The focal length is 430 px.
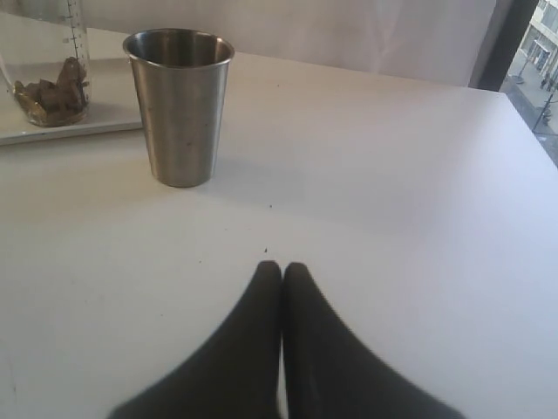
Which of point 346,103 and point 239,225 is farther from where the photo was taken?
point 346,103

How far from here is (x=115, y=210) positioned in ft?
1.199

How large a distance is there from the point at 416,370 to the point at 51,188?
327mm

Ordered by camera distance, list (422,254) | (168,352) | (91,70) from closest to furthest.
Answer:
(168,352)
(422,254)
(91,70)

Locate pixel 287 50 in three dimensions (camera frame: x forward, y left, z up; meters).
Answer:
(0.703, -0.015, 0.228)

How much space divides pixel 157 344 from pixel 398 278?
0.595 feet

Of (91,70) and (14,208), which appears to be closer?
(14,208)

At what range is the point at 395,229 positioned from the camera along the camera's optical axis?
379 millimetres

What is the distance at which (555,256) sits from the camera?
1.215 feet

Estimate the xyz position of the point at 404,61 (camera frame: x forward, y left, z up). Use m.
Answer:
(0.689, -0.203, 0.205)

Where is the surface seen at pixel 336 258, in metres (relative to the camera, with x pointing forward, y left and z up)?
(0.341, -0.046, -0.054)

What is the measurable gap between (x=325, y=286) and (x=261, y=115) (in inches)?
11.09

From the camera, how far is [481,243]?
14.74 inches

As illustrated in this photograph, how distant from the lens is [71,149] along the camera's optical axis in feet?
1.427

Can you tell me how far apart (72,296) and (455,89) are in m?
0.609

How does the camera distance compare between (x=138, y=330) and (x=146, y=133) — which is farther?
(x=146, y=133)

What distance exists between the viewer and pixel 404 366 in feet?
0.885

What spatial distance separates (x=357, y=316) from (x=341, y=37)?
506 mm

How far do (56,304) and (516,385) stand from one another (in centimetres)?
29.5

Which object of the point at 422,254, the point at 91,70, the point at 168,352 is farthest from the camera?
the point at 91,70

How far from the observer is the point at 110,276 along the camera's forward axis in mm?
307

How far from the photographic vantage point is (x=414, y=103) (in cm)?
61.5

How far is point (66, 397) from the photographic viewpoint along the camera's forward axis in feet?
0.773
